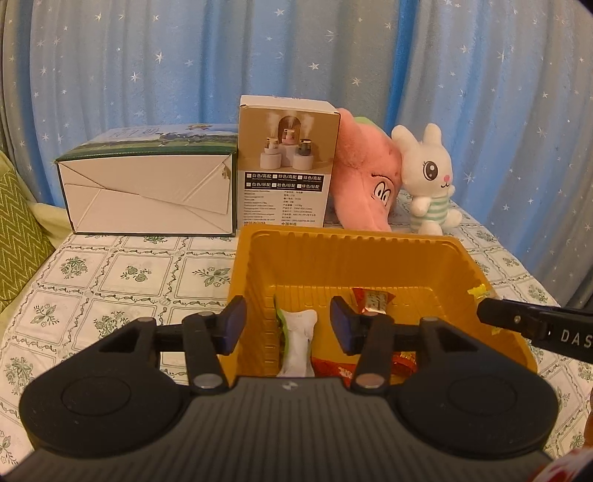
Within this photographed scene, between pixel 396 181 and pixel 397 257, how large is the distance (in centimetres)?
16.4

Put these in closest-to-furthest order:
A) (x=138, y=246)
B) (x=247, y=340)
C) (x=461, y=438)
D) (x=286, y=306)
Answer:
(x=461, y=438) → (x=247, y=340) → (x=286, y=306) → (x=138, y=246)

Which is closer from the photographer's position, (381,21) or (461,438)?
(461,438)

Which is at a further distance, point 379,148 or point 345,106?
point 345,106

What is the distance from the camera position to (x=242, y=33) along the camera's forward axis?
0.53 metres

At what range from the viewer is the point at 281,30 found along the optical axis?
1.657 feet

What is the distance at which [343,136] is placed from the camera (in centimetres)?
37.5

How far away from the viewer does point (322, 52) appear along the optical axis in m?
0.52

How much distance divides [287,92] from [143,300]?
0.54m

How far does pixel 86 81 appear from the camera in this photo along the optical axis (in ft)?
1.92

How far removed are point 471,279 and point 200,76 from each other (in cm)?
70.9

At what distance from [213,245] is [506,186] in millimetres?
822

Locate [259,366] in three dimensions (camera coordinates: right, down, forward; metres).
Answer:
(-0.026, 0.113, 0.218)

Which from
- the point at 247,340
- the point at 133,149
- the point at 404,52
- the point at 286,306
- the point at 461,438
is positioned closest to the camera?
the point at 461,438

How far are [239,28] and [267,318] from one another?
2.104 ft

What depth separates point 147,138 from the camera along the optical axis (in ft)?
1.21

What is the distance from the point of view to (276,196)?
1.298 ft

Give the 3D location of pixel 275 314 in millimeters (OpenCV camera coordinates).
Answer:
(-15, 83, 280)

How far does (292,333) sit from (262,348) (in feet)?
0.11

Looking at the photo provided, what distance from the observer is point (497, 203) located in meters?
0.68

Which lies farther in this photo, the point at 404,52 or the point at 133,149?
the point at 404,52

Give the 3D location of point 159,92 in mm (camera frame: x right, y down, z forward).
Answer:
(-338, -367, 593)

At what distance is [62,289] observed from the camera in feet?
0.84
